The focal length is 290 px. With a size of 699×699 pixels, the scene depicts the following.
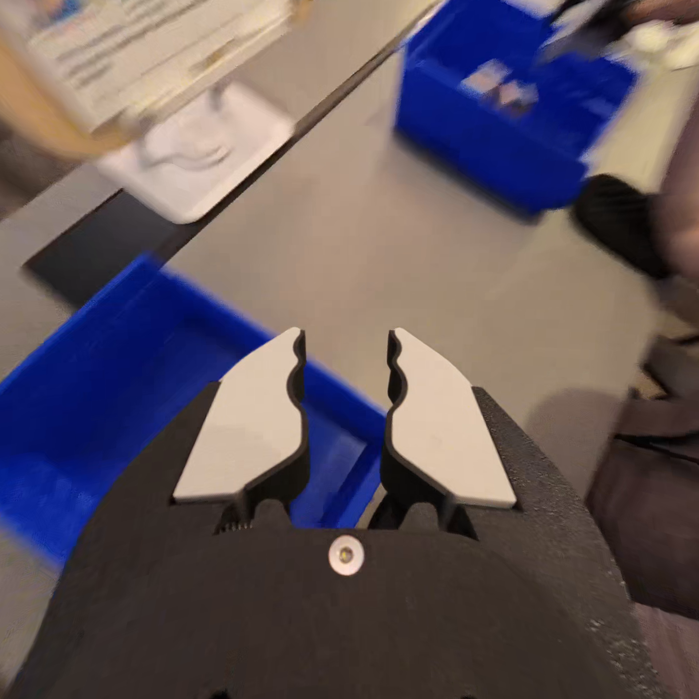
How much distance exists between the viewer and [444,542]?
5.1 centimetres

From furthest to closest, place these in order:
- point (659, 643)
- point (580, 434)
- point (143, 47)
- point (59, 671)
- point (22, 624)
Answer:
point (580, 434), point (22, 624), point (143, 47), point (659, 643), point (59, 671)

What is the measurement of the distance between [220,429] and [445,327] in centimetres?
35.0

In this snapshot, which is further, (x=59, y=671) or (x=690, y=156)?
(x=690, y=156)

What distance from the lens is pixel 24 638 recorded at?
0.261 meters

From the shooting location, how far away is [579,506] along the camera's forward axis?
61 mm

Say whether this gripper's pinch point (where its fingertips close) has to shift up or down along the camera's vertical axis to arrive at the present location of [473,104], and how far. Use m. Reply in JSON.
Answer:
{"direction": "up", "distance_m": 0.300}

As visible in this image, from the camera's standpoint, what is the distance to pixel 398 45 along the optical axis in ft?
1.691

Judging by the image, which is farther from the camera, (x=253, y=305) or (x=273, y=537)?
(x=253, y=305)

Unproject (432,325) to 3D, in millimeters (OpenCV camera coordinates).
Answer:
(108, -31, 383)

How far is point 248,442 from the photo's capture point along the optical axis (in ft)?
0.240

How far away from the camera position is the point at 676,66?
25.02 inches

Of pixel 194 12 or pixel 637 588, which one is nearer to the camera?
pixel 194 12

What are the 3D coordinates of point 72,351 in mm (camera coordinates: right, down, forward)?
(-234, 2, 248)

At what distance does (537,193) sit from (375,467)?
1.416 ft

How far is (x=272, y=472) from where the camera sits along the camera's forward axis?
0.066m

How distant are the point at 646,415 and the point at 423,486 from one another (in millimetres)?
512

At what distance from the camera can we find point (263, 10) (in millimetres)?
289

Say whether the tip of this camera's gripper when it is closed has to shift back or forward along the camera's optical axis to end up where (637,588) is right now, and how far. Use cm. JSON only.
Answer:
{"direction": "forward", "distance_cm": 14.9}

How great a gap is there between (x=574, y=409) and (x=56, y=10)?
60.0 centimetres

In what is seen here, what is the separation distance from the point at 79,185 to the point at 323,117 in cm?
35.0

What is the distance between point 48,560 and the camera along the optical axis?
0.277 meters

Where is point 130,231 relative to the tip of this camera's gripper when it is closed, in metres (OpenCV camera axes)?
(-0.275, -0.140, 0.225)

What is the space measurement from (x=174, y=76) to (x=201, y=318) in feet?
0.729

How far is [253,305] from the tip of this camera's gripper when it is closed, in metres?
0.253

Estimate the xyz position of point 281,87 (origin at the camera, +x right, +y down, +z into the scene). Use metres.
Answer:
(-0.106, -0.410, 0.460)

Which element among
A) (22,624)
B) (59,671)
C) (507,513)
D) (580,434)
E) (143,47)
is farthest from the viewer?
(580,434)
